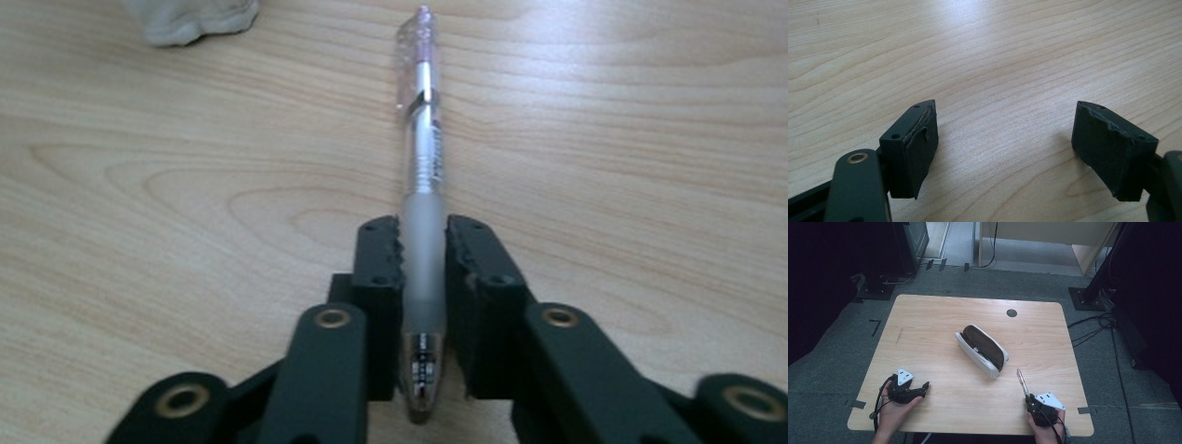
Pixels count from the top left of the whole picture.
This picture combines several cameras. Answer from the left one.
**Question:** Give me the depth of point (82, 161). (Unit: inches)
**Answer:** About 5.4in

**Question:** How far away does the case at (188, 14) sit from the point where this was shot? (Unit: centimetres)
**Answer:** About 16.0cm

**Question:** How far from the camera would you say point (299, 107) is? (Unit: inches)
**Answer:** About 5.9in

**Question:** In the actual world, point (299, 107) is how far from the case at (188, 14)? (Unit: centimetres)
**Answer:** About 6.0cm

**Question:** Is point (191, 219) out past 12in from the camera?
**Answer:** No

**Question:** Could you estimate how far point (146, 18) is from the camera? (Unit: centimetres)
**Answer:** About 15.7cm

